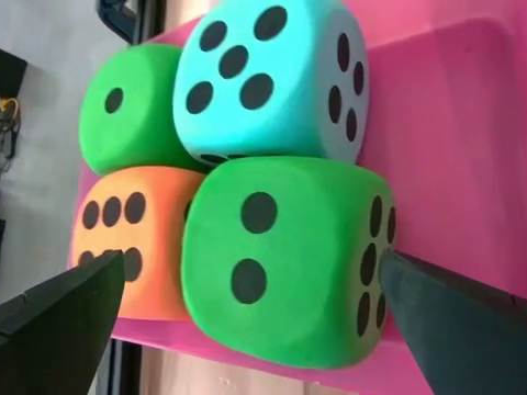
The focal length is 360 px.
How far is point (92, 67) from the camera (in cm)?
213.2
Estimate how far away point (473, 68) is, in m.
0.179
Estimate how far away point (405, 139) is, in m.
0.191
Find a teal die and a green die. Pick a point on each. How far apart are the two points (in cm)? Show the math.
Teal die: pixel (270, 98), depth ~ 14.9 cm
Green die: pixel (290, 229), depth ~ 13.2 cm
Offset across the image ~ 5.4 cm
Depth offset = 14.9 - 13.2 = 1.7 cm
Total distance = sqrt(offset across the image**2 + depth offset**2) = sqrt(5.4**2 + 1.7**2) = 5.7 cm
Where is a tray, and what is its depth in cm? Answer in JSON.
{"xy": [466, 147], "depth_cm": 17.4}
